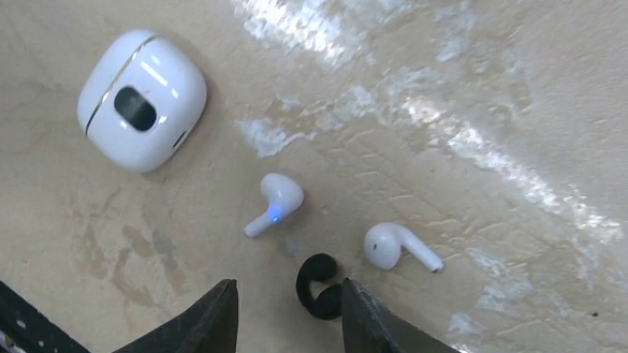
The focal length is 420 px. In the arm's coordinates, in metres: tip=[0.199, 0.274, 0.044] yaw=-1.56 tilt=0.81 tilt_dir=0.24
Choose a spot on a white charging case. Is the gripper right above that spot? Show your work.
White charging case: at (142, 98)
Going straight down, the gripper lands at: (307, 273)
Offset right in the picture ≈ -0.060 m
Offset up in the picture ≈ 0.071 m
Picture right, in the arm's axes = (cos(yaw), sin(yaw)) = (cos(-1.56), sin(-1.56)) = (0.011, -1.000)
Picture up, in the arm's axes = (-sin(yaw), cos(yaw)) = (1.000, 0.011)
Move = offset right × picture right + offset up × picture up = -0.060 × (0.011, -1.000) + 0.071 × (1.000, 0.011) = (0.070, 0.061) m
Goal = tip + move = (0.199, 0.274) + (0.070, 0.061) = (0.269, 0.335) m
Distance to move = √(0.070² + 0.061²) = 0.093 m
Lined up (within 0.02 m)? 0.093 ≥ 0.02, so no
